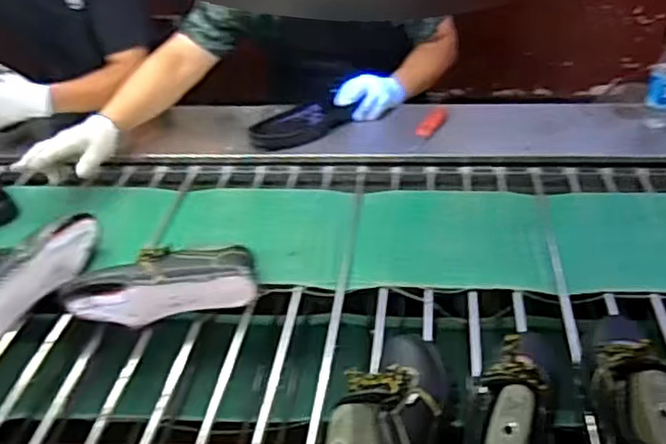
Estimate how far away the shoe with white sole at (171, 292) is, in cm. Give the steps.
Endpoints: (62, 305), (255, 266)
True size ≈ 30.0 cm
Apparent size = √((255 - 62)² + (305 - 266)²) = 197 px
Focal length ≈ 640 px
Depth = focal length · true size / apparent size = 640 · 30.0 / 197 = 97.5 cm
